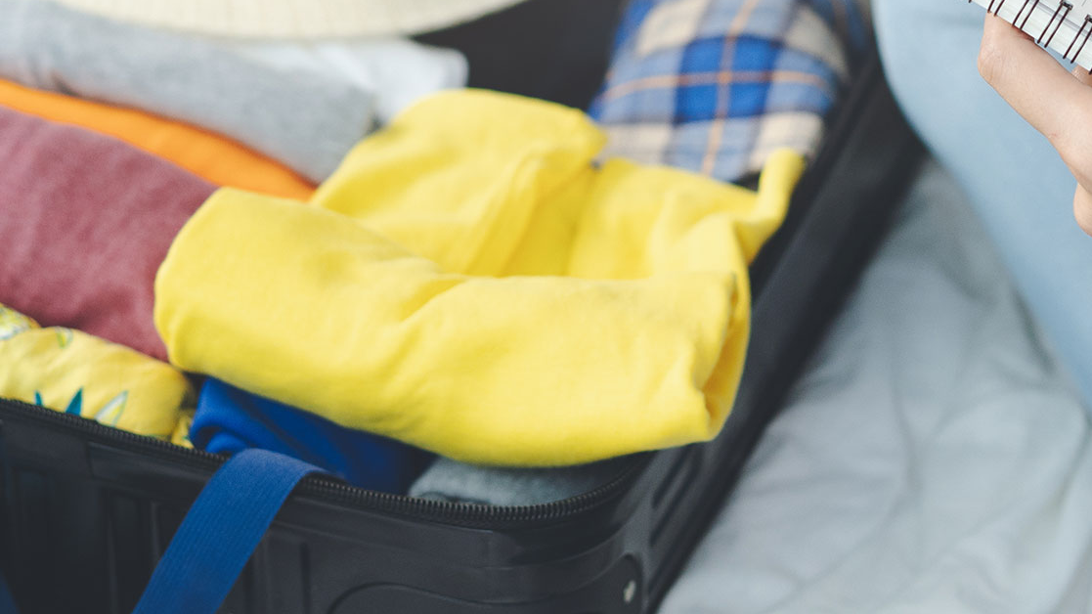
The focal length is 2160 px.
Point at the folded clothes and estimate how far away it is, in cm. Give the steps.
Position in the image: (481, 289)
Opposite edges: (162, 289), (745, 289)
Apparent size = 745 − 162 = 583 px
Real size ≈ 18.9 cm
Depth = focal length × real size ÷ apparent size = 2160 × 18.9 ÷ 583 = 70.0 cm
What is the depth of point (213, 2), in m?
0.856
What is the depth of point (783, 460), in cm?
82.0
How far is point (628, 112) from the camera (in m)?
0.853
